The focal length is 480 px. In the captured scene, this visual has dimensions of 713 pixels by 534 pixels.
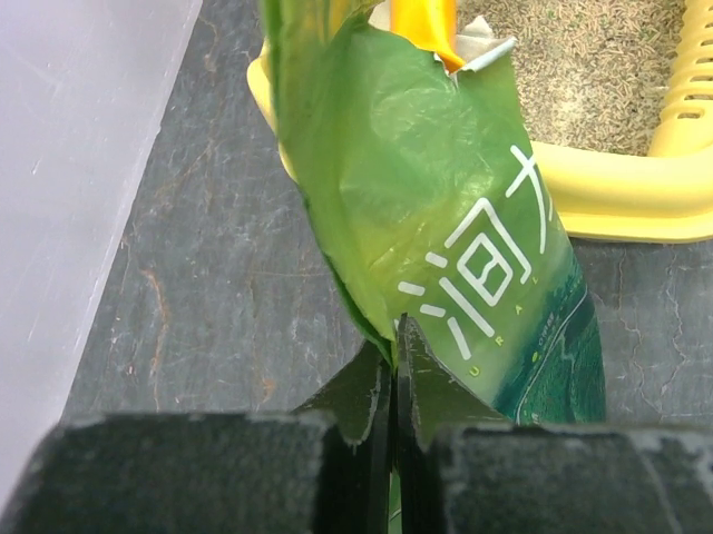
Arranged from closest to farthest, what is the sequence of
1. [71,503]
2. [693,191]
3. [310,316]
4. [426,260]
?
1. [71,503]
2. [426,260]
3. [693,191]
4. [310,316]

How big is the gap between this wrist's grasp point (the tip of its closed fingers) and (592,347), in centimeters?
15.3

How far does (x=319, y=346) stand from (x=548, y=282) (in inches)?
11.00

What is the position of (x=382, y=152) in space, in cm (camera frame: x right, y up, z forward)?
(0.8, 3.4, 14.4)

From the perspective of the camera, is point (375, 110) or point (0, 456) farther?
point (0, 456)

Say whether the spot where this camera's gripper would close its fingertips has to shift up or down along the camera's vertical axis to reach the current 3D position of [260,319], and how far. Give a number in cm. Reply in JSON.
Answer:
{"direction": "down", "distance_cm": 3.1}

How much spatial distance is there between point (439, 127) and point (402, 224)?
1.33 inches

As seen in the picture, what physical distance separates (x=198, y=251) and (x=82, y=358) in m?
0.191

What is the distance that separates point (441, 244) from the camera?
0.148 m

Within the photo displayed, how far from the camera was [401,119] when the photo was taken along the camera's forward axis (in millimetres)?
147

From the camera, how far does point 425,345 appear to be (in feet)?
0.386

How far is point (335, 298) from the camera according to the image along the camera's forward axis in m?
0.436

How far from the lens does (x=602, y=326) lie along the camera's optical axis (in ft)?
1.064

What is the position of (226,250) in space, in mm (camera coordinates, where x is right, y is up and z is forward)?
(-133, 17, 514)

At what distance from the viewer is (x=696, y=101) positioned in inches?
9.87

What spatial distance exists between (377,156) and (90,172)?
1.762ft

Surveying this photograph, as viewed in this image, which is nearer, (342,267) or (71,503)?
(71,503)

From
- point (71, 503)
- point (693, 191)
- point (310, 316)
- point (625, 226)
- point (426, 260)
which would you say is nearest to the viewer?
point (71, 503)

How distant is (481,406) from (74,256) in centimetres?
59.8

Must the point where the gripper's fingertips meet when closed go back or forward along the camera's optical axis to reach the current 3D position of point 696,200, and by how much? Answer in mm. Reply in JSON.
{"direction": "forward", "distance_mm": 85}

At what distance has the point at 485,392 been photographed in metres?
0.164

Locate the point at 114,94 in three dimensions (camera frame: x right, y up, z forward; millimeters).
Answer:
(-281, 203, 589)

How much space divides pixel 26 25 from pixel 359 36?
1.707ft

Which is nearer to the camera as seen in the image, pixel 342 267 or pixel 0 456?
pixel 342 267

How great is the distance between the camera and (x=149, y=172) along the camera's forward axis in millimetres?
607

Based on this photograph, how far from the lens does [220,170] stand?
0.550 metres

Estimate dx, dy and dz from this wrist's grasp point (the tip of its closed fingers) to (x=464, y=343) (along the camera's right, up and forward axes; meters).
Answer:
(0.023, -0.006, 0.009)
